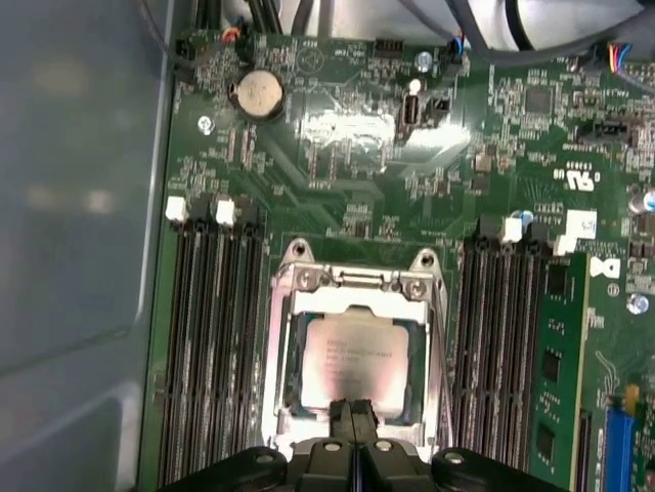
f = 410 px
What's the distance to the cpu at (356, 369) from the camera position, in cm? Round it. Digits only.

17

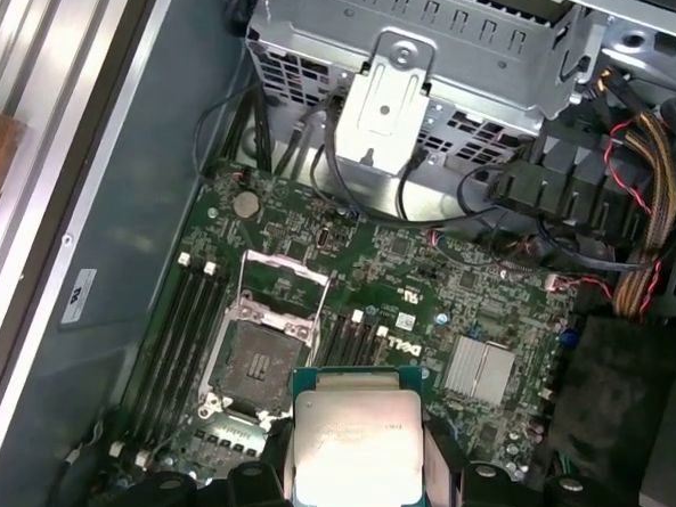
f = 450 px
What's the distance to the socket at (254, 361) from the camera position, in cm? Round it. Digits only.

34

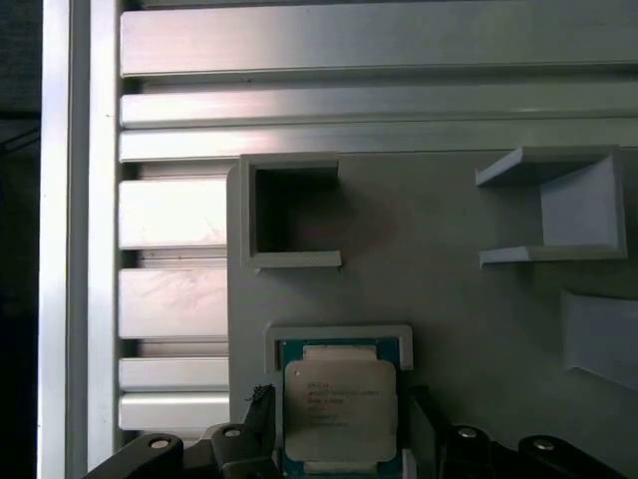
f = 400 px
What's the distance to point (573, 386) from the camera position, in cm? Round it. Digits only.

16

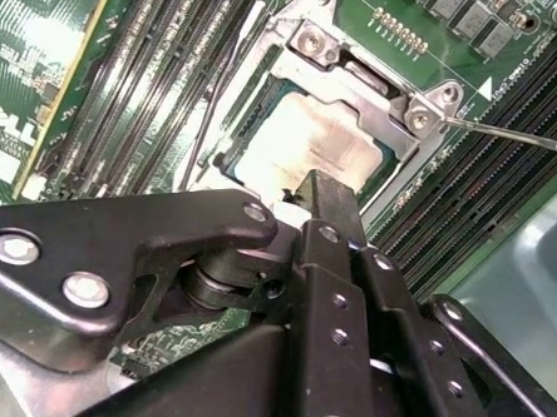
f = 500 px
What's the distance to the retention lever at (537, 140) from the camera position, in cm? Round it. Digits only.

18

